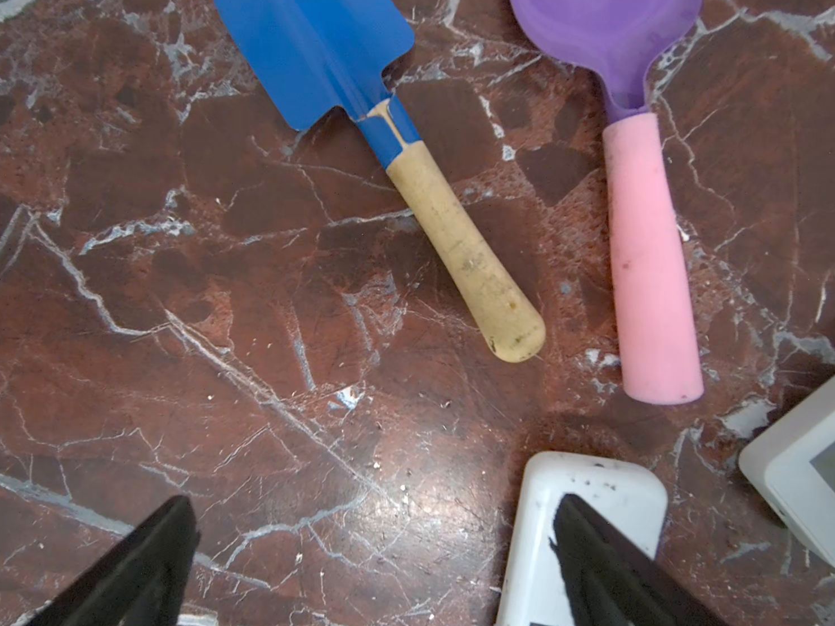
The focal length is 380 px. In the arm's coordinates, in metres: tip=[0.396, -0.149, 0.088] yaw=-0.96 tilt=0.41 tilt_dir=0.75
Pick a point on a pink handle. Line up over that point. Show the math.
Pink handle: pixel (655, 319)
Where the gripper would land: (380, 411)
Offset right in the image ≈ 0.105 m
Offset up in the image ≈ 0.041 m
Image right, in the arm's axes = (cos(yaw), sin(yaw)) = (cos(-0.96), sin(-0.96)) = (0.574, -0.819)
Image up, in the arm's axes = (-sin(yaw), cos(yaw)) = (0.819, 0.574)
Move = offset right · image right + offset up · image up = 0.105 · (0.574, -0.819) + 0.041 · (0.819, 0.574) = (0.094, -0.062) m
Goal = tip + move = (0.396, -0.149) + (0.094, -0.062) = (0.490, -0.211) m
Distance to move = √(0.094² + (-0.062)²) = 0.113 m
Lined up to begin with (within 0.02 m)? 0.113 ≥ 0.02, so no
